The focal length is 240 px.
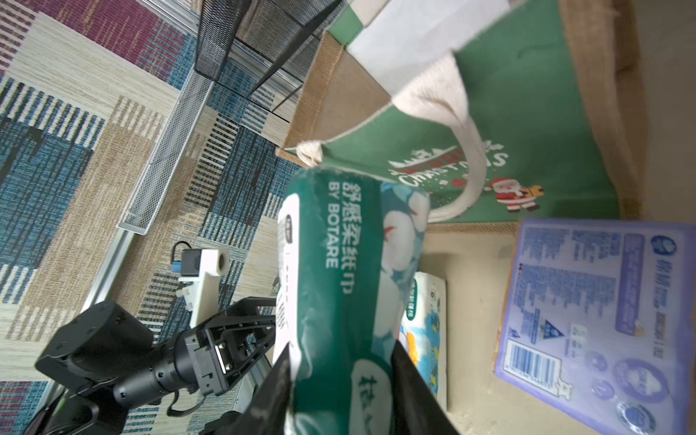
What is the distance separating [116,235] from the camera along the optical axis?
1.828 feet

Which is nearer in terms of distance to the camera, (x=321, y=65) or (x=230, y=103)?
(x=321, y=65)

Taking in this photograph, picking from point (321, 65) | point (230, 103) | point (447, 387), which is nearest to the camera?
point (447, 387)

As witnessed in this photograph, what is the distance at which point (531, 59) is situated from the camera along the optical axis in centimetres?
11.8

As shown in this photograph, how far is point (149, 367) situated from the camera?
10.70 inches

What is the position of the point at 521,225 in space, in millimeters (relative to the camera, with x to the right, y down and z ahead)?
(166, 9, 229)

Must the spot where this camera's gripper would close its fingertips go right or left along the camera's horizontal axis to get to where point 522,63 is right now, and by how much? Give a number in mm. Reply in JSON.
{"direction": "right", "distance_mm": 88}

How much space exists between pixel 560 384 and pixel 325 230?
22.1 centimetres

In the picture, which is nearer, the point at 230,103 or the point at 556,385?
the point at 556,385

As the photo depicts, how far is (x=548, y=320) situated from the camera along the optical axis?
19.0cm

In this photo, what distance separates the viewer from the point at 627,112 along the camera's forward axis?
5.02 inches

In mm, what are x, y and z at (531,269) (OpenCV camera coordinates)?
(161, 43, 210)

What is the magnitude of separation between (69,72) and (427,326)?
2.717 feet

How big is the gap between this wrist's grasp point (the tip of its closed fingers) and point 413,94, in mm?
125

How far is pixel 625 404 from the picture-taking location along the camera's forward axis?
0.15 m

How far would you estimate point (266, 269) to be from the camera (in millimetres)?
780

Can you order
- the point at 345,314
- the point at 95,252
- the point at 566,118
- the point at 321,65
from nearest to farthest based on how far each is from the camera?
1. the point at 345,314
2. the point at 566,118
3. the point at 321,65
4. the point at 95,252

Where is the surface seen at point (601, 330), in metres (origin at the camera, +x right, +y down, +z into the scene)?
(0.176, 0.073, 0.167)

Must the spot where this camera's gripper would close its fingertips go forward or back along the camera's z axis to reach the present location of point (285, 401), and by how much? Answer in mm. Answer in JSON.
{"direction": "back", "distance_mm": 25}

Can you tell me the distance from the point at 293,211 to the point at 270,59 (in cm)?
73.5

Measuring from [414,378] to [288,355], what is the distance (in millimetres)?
41

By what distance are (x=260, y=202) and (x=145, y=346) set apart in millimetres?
522

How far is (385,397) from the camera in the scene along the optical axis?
7.3cm

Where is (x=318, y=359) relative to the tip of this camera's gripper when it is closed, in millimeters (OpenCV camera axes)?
(-8, -14, -28)

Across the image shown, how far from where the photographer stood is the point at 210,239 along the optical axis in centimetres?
68.9

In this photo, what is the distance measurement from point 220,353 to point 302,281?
0.25 meters

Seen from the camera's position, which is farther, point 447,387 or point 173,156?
point 173,156
